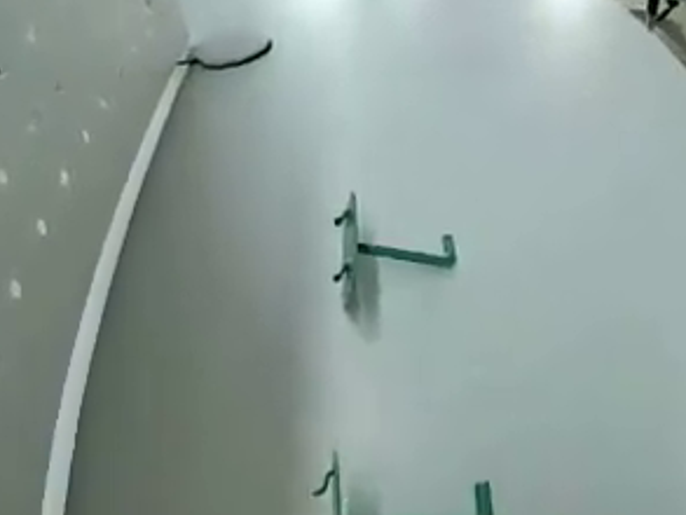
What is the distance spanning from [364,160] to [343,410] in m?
0.120

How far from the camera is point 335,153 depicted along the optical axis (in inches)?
9.06

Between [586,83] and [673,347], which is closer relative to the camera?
[673,347]

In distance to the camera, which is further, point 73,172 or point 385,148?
point 385,148

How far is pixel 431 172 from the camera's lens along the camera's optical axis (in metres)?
0.217

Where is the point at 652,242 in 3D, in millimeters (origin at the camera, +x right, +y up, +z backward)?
(133, 12, -184)

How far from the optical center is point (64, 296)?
16.2 centimetres

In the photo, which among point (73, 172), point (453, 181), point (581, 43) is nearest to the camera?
point (73, 172)

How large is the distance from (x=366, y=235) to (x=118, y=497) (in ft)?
0.438

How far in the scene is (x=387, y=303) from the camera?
17.5cm

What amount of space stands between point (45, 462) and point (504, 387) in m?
0.156

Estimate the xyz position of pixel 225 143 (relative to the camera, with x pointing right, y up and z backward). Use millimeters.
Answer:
(-59, 59, -244)

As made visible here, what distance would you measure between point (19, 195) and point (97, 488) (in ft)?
0.335

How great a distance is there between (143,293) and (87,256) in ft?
0.093

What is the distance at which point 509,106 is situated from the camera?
0.247 meters

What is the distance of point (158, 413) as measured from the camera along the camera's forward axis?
0.155 metres

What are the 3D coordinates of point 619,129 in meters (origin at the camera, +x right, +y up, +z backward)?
(0.148, 0.075, -0.233)

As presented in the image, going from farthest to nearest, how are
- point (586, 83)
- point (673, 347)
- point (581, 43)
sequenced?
point (581, 43) → point (586, 83) → point (673, 347)

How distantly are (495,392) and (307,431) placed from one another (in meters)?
0.062

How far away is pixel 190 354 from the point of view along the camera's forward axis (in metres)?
0.168

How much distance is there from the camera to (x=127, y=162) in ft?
0.729

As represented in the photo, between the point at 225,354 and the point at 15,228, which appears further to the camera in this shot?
the point at 225,354

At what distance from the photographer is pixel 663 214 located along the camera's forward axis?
0.194 meters
